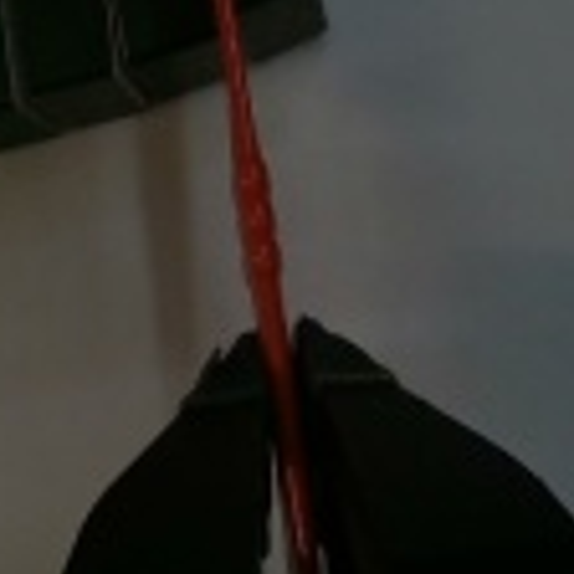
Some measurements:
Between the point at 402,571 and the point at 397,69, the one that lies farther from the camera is the point at 397,69.
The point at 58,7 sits 15.7cm from the camera.
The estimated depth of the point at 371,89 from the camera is 19.4cm.
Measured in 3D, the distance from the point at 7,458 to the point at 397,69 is 11.9cm.
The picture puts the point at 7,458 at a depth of 19.5cm.
